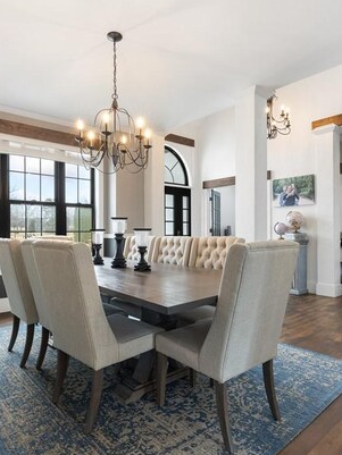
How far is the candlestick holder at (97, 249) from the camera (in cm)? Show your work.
Opposite edges: (98, 228), (98, 265)
Actual span ≈ 37.9 cm
Span in pixels = 265 - 228 = 37 px
Focal length ≈ 330 px
Distance = focal length · actual span / span in pixels = 330 · 37.9 / 37 = 338.0 cm
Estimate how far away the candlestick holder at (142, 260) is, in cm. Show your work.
Opposite edges: (142, 246), (142, 272)
Actual span ≈ 22.7 cm
Span in pixels = 272 - 246 = 26 px
Distance = focal length · actual span / span in pixels = 330 · 22.7 / 26 = 288.1 cm
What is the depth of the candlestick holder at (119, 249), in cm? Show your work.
Opposite edges: (118, 233), (118, 268)
Actual span ≈ 33.4 cm
Span in pixels = 268 - 233 = 35 px
Distance = focal length · actual span / span in pixels = 330 · 33.4 / 35 = 314.9 cm
